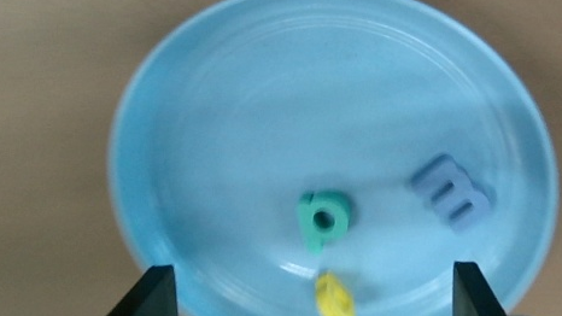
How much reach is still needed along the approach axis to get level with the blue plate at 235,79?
5.3 cm
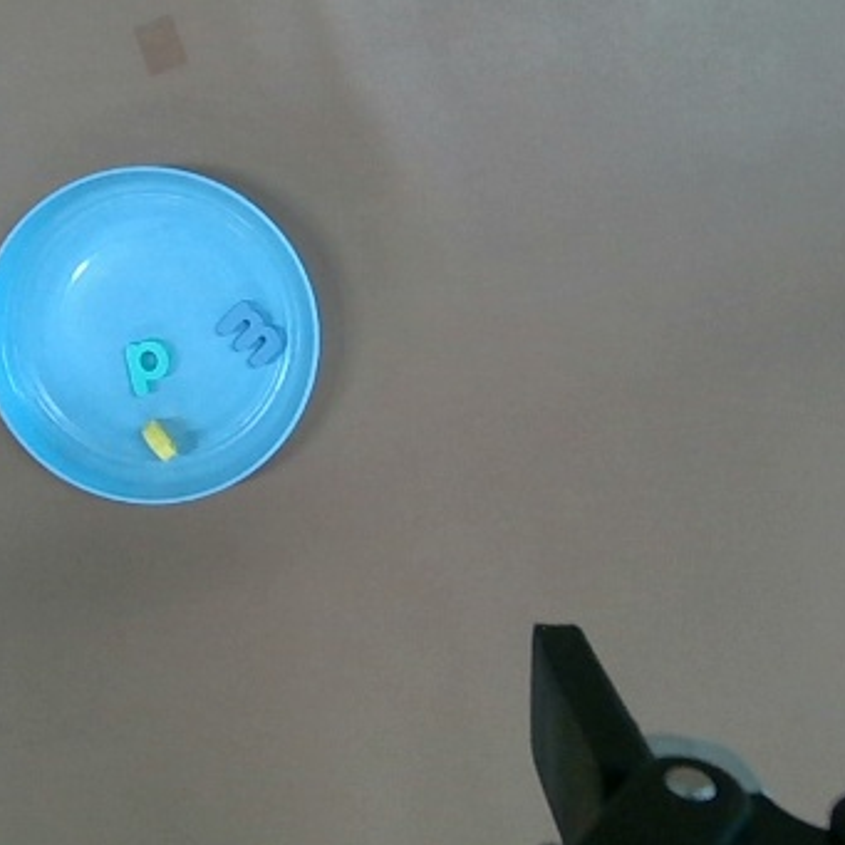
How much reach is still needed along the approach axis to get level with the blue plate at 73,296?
41.1 cm
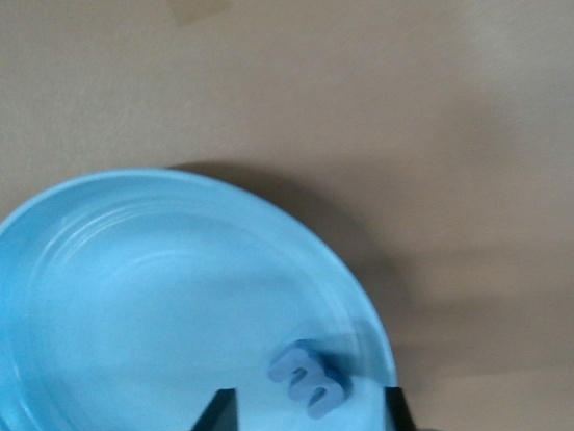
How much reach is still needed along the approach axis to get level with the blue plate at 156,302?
2.9 cm
